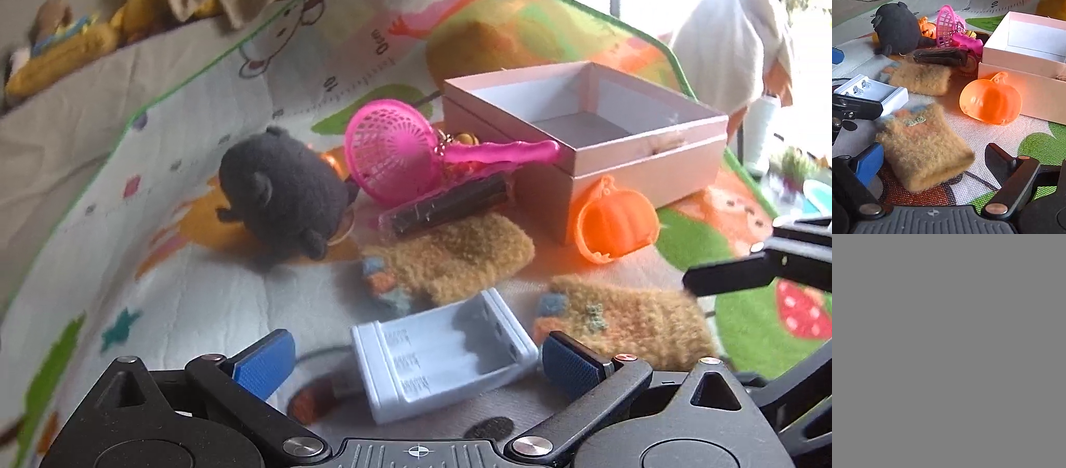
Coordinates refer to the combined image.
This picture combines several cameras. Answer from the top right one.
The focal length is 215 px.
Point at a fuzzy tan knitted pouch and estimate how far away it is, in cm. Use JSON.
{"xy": [924, 151], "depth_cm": 14.0}
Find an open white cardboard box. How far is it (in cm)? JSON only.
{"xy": [1065, 71], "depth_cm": 17.2}
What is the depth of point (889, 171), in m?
0.161
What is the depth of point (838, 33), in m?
0.738
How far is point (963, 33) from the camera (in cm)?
27.5
